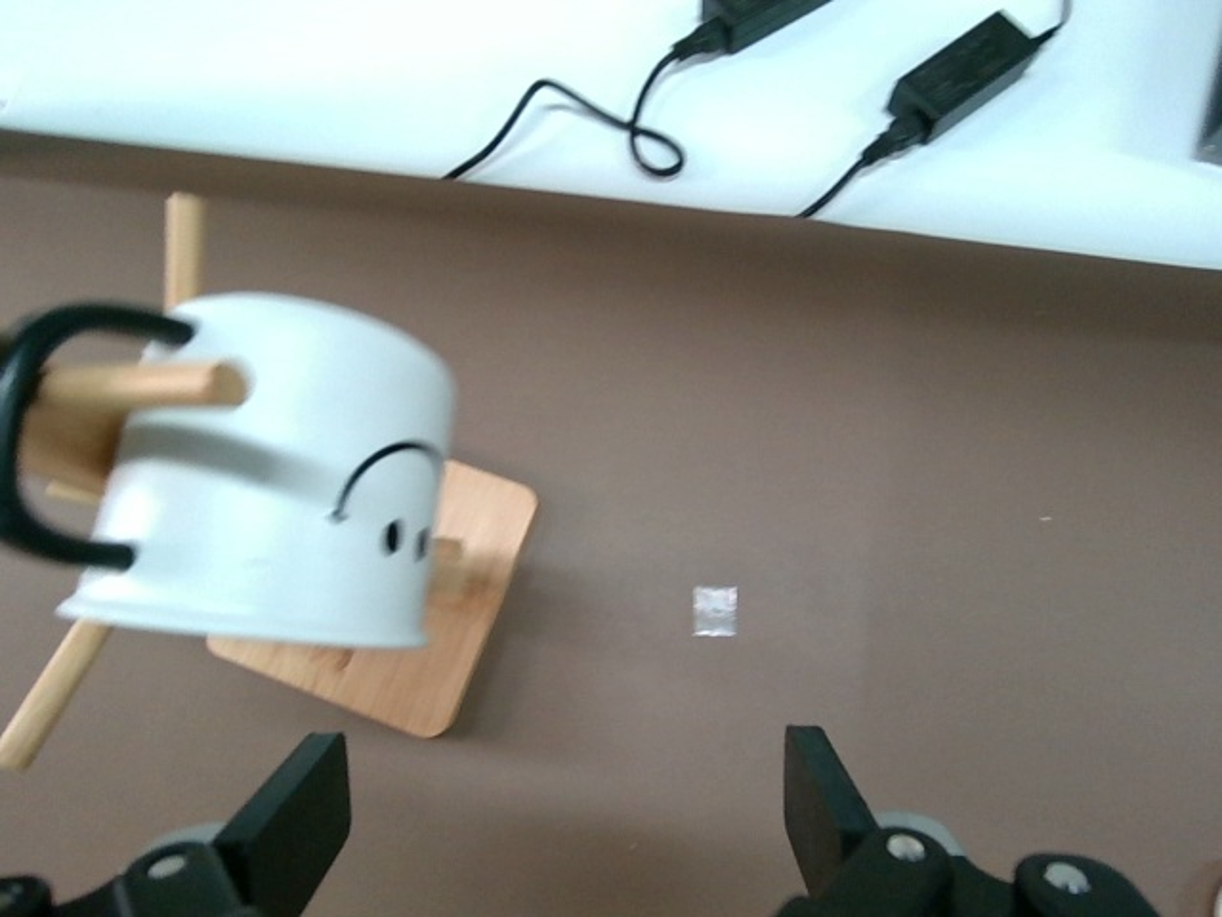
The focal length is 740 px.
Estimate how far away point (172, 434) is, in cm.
18.1
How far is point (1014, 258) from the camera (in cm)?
51.1
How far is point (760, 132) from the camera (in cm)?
56.0
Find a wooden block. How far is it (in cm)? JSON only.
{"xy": [409, 688], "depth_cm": 43.2}
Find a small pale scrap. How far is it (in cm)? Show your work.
Position in the image: (715, 602)
Opposite edges: (715, 587), (715, 635)
Span in the image = 635 - 587 = 48 px
Physical span: about 2.9 cm
Distance = focal length * physical span / span in the image = 740 * 2.9 / 48 = 44.7 cm
